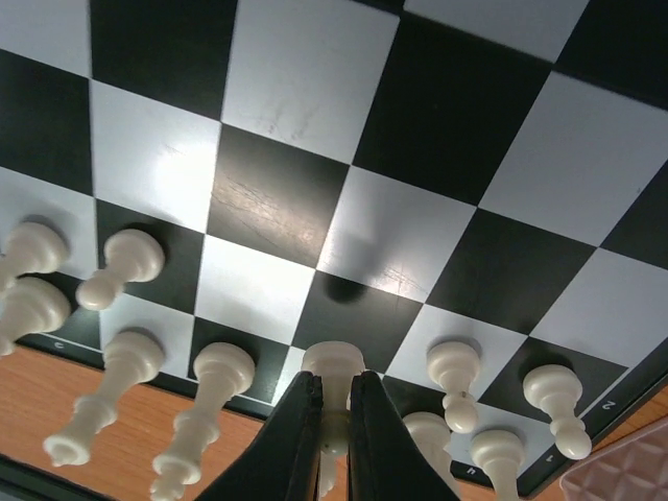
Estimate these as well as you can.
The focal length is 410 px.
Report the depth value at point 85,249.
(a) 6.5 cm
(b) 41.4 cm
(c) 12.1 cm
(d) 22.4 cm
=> c
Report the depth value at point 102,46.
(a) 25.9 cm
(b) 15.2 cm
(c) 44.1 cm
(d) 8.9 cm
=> d
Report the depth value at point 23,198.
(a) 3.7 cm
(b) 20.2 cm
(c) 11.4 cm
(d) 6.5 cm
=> c
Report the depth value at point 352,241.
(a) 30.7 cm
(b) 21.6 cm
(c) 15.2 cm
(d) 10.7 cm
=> d
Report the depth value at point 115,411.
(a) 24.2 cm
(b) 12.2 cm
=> b
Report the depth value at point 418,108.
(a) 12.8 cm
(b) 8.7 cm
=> b
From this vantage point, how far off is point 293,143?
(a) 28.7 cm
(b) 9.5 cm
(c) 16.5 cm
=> b
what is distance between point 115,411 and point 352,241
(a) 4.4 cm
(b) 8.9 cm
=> b
